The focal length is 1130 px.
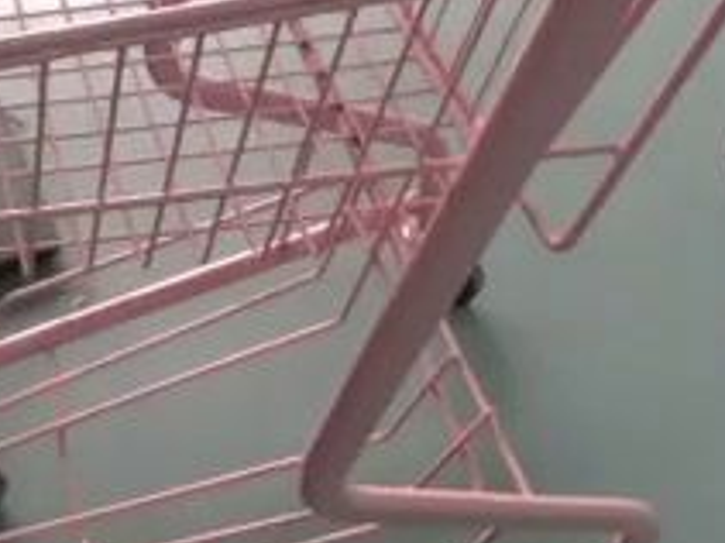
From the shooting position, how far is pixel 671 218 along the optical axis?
1.301 metres

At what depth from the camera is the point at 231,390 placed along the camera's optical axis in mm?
1109

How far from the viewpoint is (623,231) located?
128.2 centimetres

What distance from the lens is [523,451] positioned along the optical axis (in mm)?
1114

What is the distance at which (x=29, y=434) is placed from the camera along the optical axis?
992 mm

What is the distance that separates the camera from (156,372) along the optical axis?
110.7cm

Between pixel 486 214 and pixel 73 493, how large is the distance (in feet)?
2.150

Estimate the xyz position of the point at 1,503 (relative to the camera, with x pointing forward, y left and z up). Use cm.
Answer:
(98.4, 32.2, -20.6)

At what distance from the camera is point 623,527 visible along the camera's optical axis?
0.829 metres

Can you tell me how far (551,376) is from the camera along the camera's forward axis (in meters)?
1.166

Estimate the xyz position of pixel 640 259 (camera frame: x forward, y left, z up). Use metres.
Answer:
(1.262, -0.292, 0.016)

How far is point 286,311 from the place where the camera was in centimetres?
116.4

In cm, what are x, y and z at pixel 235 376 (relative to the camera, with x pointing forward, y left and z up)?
(111.9, 13.0, -10.3)
